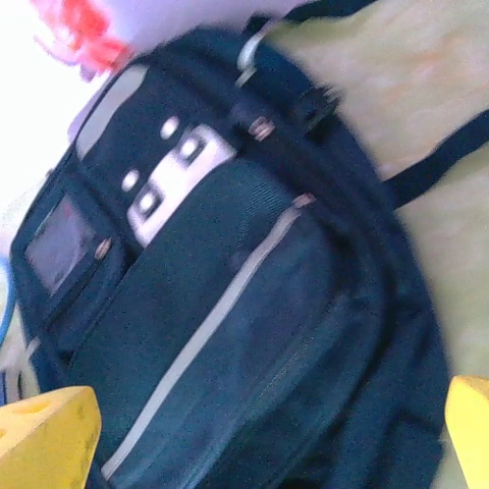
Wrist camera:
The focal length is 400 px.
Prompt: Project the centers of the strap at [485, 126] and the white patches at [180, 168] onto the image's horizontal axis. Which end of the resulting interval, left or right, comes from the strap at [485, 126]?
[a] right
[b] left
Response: [a] right

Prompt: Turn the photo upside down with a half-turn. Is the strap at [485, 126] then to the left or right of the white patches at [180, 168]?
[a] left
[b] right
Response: [a] left

